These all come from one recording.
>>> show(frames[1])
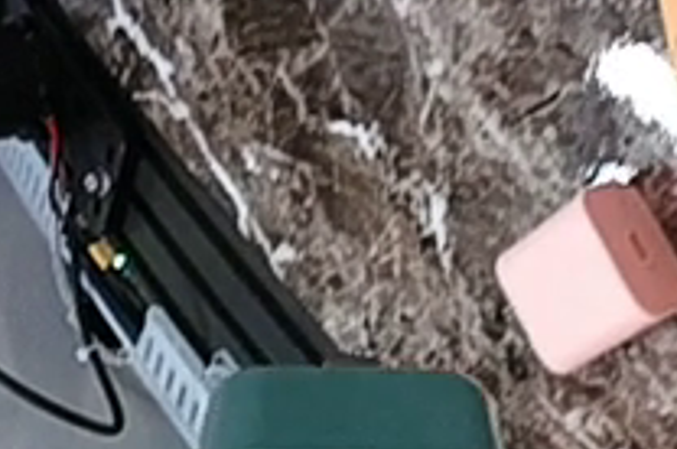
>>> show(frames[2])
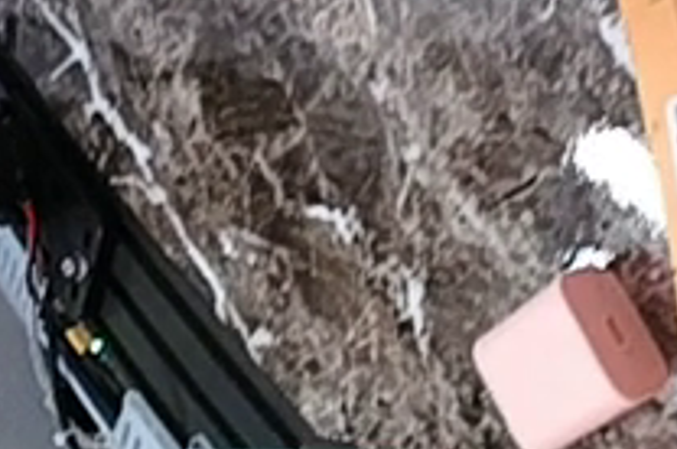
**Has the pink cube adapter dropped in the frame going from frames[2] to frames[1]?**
no

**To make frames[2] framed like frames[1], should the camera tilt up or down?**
down

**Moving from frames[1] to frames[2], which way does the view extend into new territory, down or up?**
up

